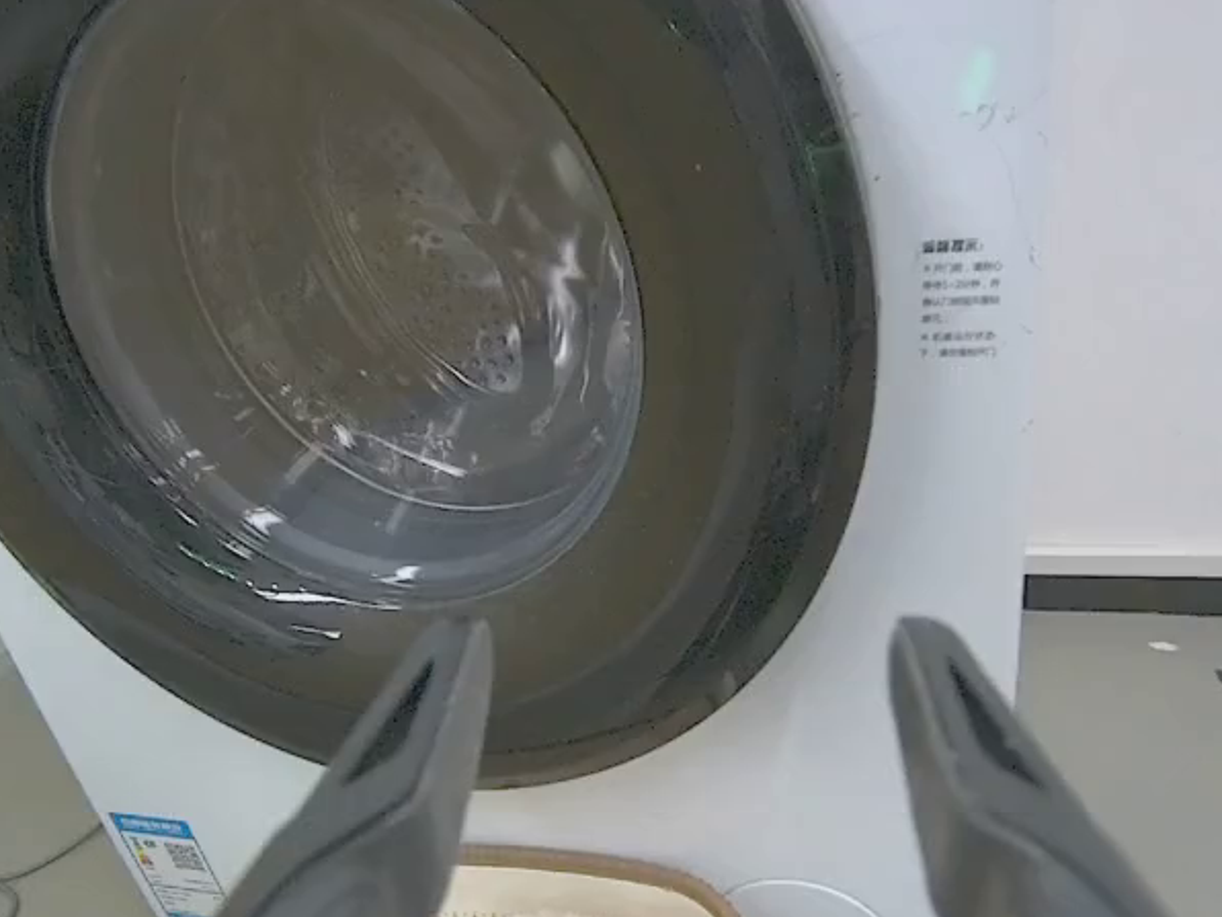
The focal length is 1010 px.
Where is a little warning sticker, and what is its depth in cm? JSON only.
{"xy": [960, 263], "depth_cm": 38.1}
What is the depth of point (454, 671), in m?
0.102
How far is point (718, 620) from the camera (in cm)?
44.3
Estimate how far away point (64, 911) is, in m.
0.850
